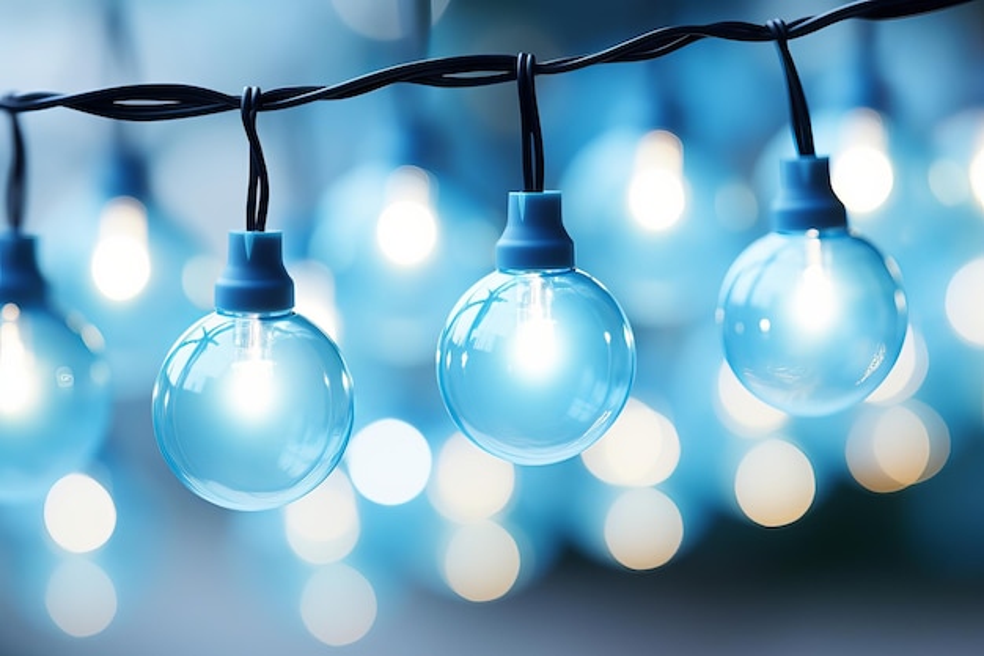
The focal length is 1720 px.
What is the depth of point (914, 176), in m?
0.506
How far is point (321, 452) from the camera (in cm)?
35.2
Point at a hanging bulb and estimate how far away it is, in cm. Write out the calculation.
Location: (252, 389)
Edge pixels: (249, 508), (258, 232)
Apparent size = sqrt((258 - 249)^2 + (508 - 232)^2) = 276 px
True size: about 5.6 cm
Distance = focal length * true size / apparent size = 1720 * 5.6 / 276 = 34.9 cm
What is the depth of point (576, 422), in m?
0.347
